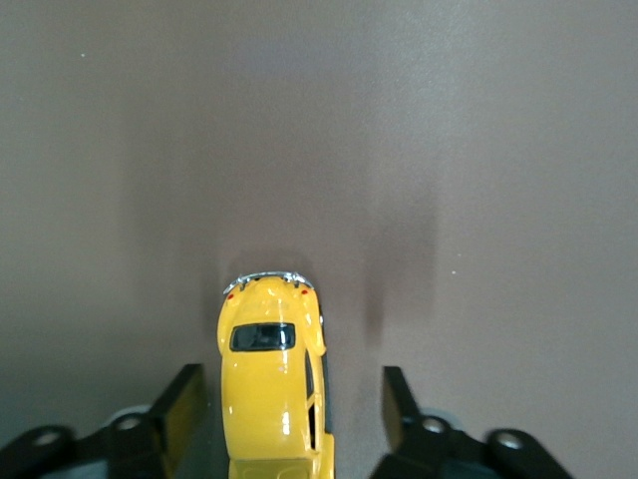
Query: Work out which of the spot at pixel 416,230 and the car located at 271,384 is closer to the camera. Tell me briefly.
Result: The nearer one is the car located at 271,384.
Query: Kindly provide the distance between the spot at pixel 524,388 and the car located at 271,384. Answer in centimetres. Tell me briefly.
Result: That's roughly 12.0 cm.
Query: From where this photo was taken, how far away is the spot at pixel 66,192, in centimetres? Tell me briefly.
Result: 18.5 cm from the camera.
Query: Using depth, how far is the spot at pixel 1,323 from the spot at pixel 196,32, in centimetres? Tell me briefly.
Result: It comes to 17.1 cm.
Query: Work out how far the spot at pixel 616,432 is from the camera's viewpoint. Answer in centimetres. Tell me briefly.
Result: The depth is 17.9 cm.
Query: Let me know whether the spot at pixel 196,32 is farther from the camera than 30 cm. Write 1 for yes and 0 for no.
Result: 0
